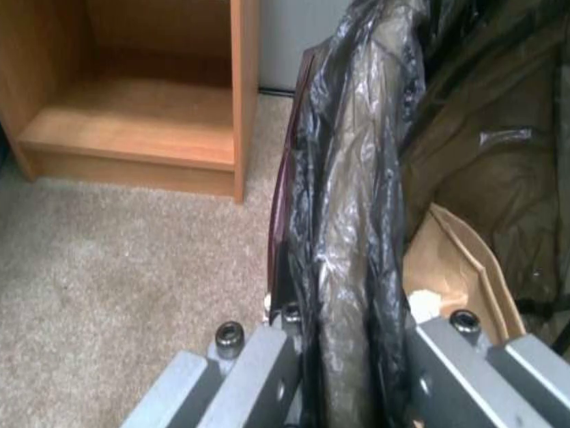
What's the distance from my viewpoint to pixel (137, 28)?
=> About 776 millimetres
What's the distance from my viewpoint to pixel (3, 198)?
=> About 580 millimetres
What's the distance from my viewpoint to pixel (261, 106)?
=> About 827 millimetres
